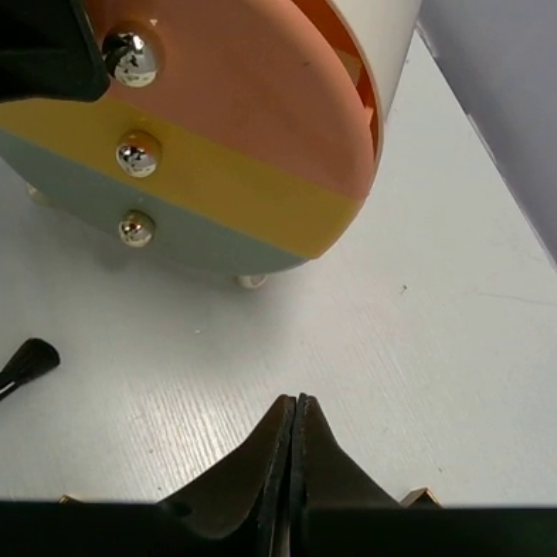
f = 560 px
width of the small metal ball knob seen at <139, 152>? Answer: ~2.2 cm.
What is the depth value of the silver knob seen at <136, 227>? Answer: ~34.2 cm.
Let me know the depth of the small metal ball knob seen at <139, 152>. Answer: ~27.3 cm.
